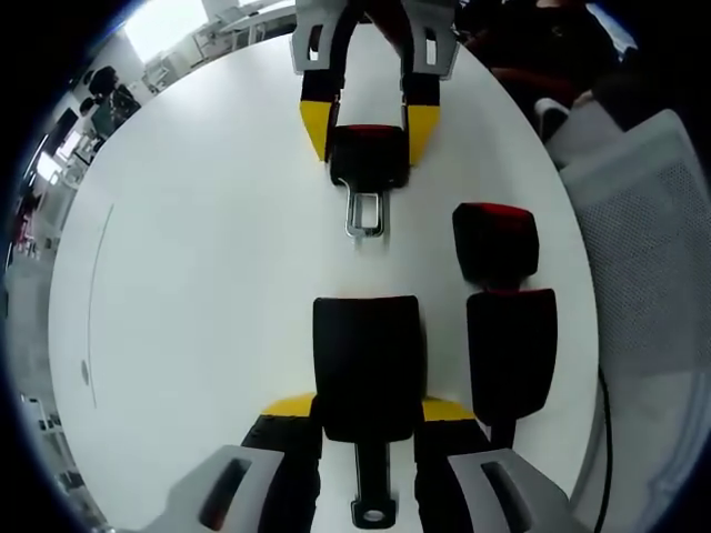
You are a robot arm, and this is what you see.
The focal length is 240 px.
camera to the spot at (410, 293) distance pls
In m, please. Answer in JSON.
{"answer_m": 0.136}
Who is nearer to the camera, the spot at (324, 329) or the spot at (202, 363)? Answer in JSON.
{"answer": "spot at (324, 329)"}
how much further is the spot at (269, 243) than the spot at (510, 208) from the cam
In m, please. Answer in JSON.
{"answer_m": 0.027}
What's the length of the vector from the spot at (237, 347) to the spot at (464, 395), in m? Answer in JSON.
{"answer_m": 0.145}
